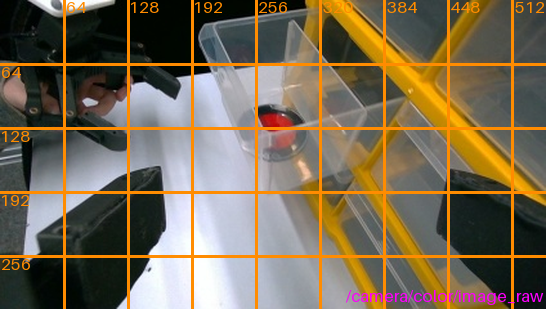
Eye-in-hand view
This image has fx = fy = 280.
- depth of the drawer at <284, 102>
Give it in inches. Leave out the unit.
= 11
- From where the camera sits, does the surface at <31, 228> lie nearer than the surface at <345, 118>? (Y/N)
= N
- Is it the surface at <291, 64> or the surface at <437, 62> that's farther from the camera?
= surface at <291, 64>
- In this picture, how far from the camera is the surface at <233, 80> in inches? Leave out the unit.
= 7
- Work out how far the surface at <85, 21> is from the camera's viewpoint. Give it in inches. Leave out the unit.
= 10
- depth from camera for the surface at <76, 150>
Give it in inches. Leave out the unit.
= 14
